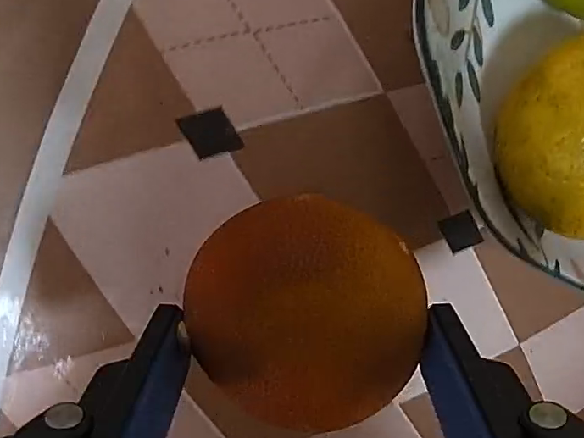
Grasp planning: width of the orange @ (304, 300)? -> 5.1 cm
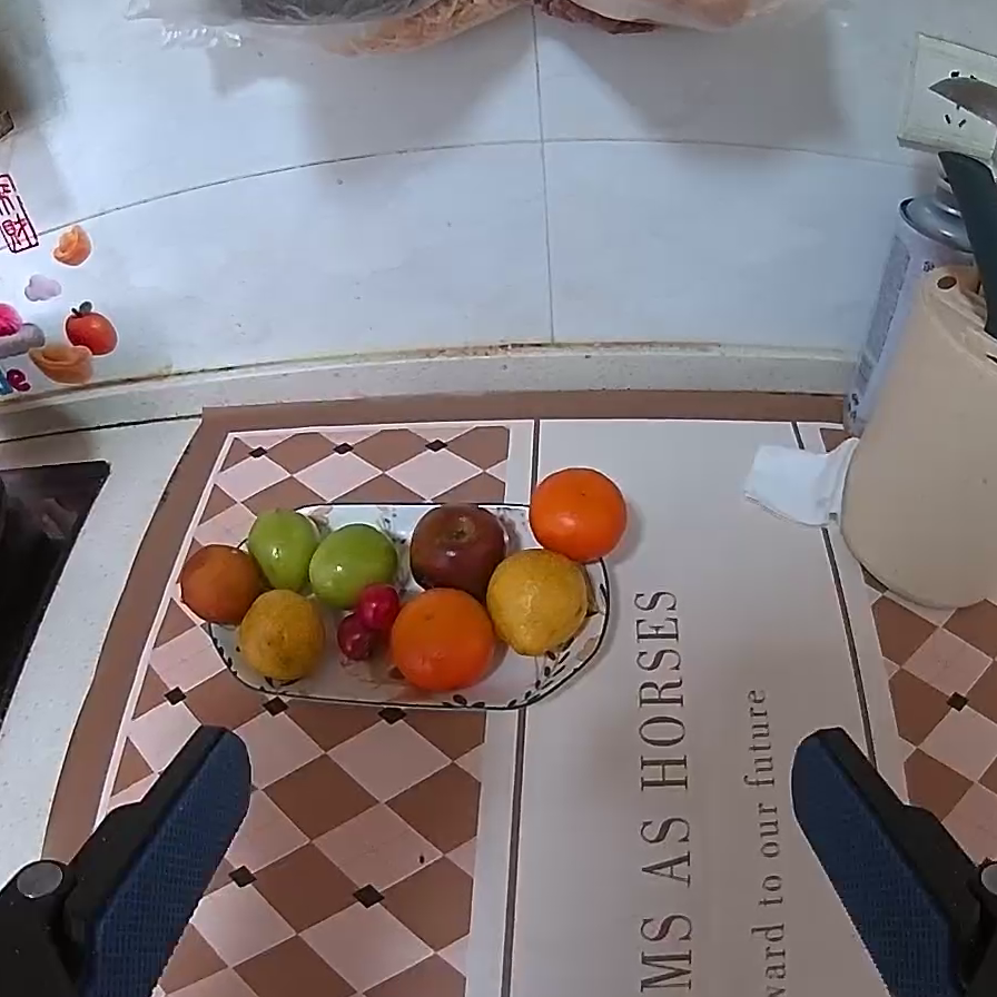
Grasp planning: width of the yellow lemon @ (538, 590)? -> 6.0 cm
